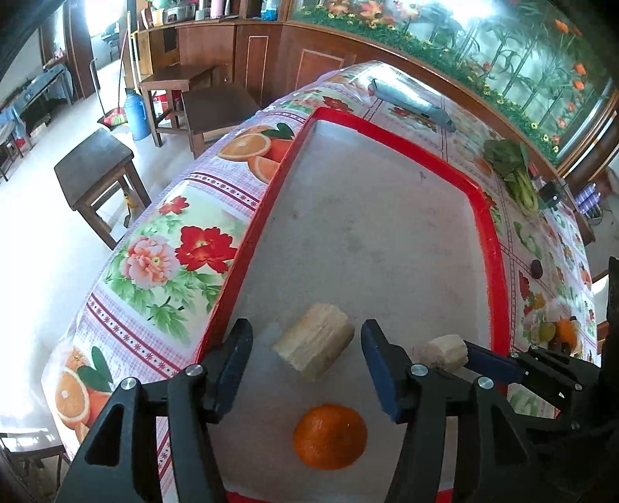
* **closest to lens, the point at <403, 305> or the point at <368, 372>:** the point at <368, 372>
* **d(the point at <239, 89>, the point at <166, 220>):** 95.2 centimeters
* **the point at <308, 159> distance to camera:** 19.4 centimeters
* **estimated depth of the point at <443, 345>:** 12.6 centimeters
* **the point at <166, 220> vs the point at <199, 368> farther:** the point at <166, 220>
